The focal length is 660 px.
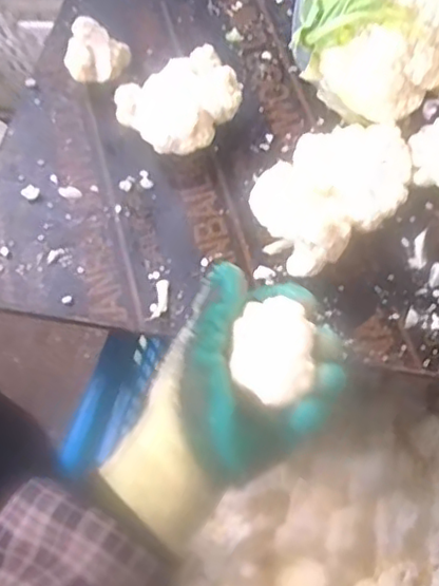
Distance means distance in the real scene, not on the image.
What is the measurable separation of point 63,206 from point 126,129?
93 millimetres

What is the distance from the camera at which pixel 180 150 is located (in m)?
0.59

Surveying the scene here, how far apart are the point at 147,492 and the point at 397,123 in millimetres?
360

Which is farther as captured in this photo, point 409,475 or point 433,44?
point 409,475

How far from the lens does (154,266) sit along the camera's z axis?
22.34 inches

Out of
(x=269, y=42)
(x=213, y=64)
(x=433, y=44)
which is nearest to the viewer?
(x=433, y=44)

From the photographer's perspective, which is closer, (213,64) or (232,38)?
(213,64)

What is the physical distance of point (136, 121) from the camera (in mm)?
607

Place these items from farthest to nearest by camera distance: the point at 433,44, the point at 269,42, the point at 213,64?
the point at 269,42 → the point at 213,64 → the point at 433,44

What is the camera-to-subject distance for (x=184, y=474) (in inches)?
15.49

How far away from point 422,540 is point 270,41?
502 mm

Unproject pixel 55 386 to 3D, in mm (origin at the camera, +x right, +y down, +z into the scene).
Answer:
(-230, 133, 983)

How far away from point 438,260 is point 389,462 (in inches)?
8.00

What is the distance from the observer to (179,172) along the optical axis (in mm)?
605

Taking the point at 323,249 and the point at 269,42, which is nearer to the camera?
the point at 323,249

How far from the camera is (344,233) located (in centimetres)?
51.7

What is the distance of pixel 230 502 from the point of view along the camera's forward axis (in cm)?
64.3

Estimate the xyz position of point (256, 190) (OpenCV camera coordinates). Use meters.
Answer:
(0.033, -0.087, 0.562)

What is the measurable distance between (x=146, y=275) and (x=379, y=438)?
0.27m

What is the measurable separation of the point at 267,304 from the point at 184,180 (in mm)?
214

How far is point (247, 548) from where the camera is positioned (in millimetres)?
630

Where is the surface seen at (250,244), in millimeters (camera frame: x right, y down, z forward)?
(27, -41, 563)

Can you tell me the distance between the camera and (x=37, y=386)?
982 millimetres
